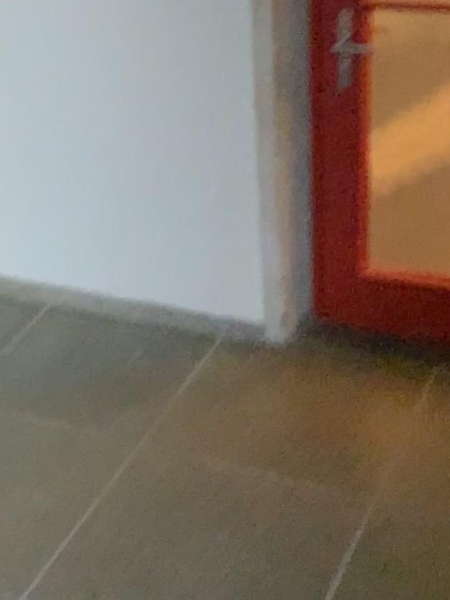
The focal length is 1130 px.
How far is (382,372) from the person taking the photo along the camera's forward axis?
3.61 m

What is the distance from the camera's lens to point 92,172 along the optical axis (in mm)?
3777

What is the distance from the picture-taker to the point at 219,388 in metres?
3.56

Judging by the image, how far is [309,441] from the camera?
10.9ft

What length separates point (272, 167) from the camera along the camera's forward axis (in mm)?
3442

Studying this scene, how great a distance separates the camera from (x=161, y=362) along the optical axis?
3.70 meters

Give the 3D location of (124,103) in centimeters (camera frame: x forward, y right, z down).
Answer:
(359, -32, -63)

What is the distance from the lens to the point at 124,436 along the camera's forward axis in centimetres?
339

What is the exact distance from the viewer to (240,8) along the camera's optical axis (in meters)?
3.27

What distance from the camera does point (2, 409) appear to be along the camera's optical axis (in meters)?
3.54

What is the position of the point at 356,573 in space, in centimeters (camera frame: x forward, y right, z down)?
(286, 33, 69)
